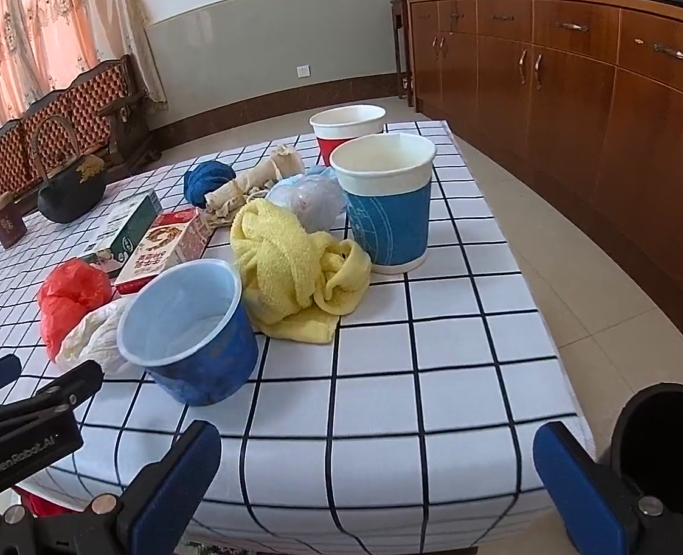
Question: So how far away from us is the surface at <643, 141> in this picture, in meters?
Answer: 0.657 m.

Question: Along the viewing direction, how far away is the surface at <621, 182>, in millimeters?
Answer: 776 mm.

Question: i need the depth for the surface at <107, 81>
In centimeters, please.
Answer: 192.5 cm.

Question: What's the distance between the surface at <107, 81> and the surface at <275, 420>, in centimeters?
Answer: 275.5 cm.

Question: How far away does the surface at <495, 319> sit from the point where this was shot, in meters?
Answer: 0.215 m.

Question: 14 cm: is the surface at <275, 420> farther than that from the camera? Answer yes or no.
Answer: Yes.

